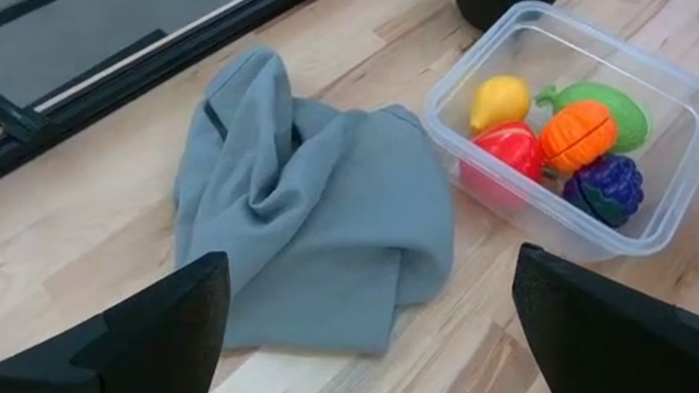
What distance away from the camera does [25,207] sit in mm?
339

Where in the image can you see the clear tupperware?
(684, 180)

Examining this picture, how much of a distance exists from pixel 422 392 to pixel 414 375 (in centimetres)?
1.0

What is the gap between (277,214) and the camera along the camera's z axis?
28.3 cm

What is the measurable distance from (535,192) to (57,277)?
1.023 feet

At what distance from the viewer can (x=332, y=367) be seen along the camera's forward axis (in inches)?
12.07

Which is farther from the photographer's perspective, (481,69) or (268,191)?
(481,69)

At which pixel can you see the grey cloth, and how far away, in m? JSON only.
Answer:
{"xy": [303, 210], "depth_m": 0.283}

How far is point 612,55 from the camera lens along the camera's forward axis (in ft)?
1.26

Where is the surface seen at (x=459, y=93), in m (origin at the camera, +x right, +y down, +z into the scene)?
(0.076, -0.072, 0.349)

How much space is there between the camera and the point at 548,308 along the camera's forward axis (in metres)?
0.09

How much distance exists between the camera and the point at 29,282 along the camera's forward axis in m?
0.31

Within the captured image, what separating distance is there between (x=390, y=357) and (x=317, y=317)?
2.15 inches

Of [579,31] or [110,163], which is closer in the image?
[110,163]

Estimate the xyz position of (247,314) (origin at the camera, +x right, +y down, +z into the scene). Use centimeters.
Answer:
(-6.1, 7.0, 29.1)

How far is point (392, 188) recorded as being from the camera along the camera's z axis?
324mm

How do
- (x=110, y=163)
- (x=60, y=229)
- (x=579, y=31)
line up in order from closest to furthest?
(x=60, y=229), (x=110, y=163), (x=579, y=31)

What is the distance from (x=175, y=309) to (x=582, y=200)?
32.6cm

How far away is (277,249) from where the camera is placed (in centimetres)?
28.4
